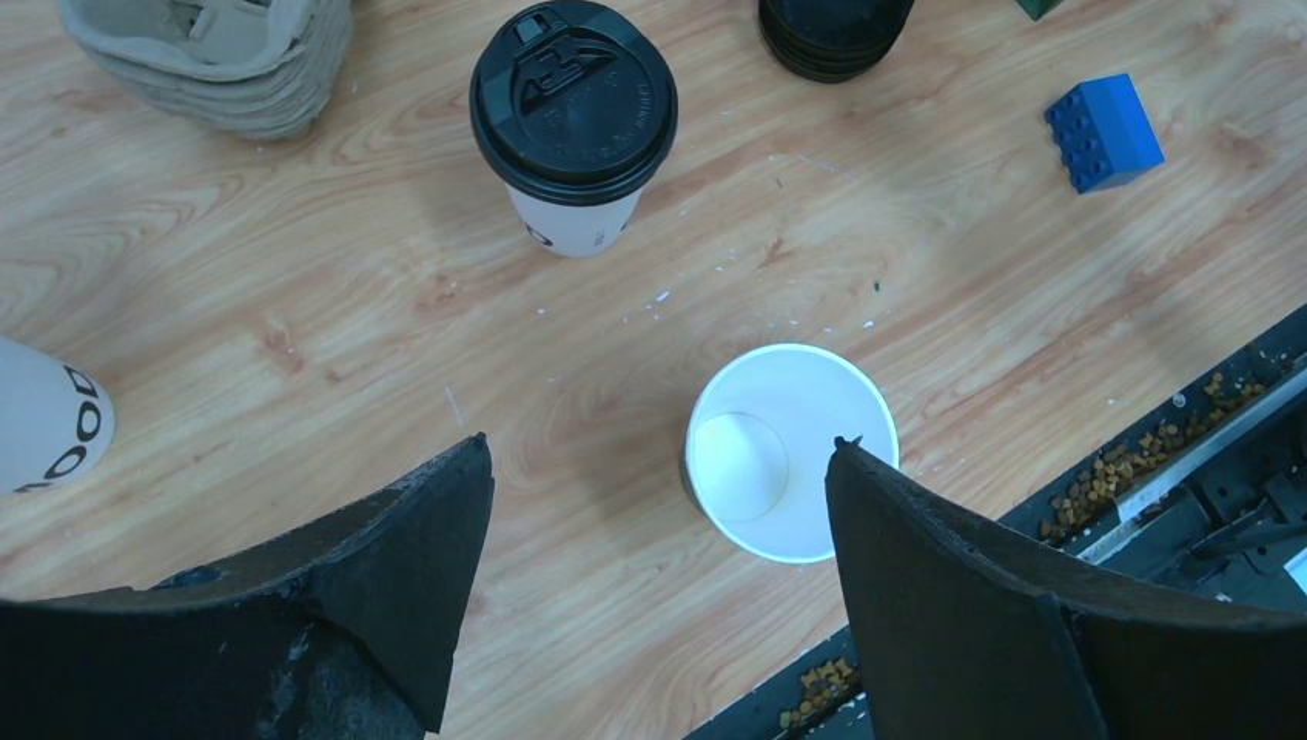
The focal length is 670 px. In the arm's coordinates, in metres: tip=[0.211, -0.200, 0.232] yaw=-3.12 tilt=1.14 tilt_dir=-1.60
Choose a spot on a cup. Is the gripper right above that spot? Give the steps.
Cup: pixel (56, 409)
Where the gripper would land: (613, 505)
Offset right in the image ~ -0.250 m
Offset up in the image ~ 0.034 m
Image right, in the arm's axes = (cos(yaw), sin(yaw)) = (cos(-3.12), sin(-3.12)) = (-1.000, -0.022)
Image up, in the arm's axes = (-sin(yaw), cos(yaw)) = (0.022, -1.000)
Move = offset right * image right + offset up * image up = -0.250 * (-1.000, -0.022) + 0.034 * (0.022, -1.000) = (0.251, -0.029) m
New position = tip + move = (0.211, -0.200) + (0.251, -0.029) = (0.462, -0.229) m
Distance to move = sqrt(0.251**2 + (-0.029)**2) = 0.253 m
Lined up (within 0.02 m)? 0.253 >= 0.02, so no
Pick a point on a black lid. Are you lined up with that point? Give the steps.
Black lid: pixel (574, 88)
Where the gripper would land: (613, 505)
Offset right in the image ~ -0.027 m
Offset up in the image ~ 0.166 m
Image right, in the arm's axes = (cos(yaw), sin(yaw)) = (cos(-3.12), sin(-3.12)) = (-1.000, -0.022)
Image up, in the arm's axes = (-sin(yaw), cos(yaw)) = (0.022, -1.000)
Move = offset right * image right + offset up * image up = -0.027 * (-1.000, -0.022) + 0.166 * (0.022, -1.000) = (0.031, -0.165) m
New position = tip + move = (0.211, -0.200) + (0.031, -0.165) = (0.242, -0.365) m
Distance to move = sqrt(0.031**2 + (-0.165)**2) = 0.168 m
Lined up (within 0.02 m)? 0.168 >= 0.02, so no
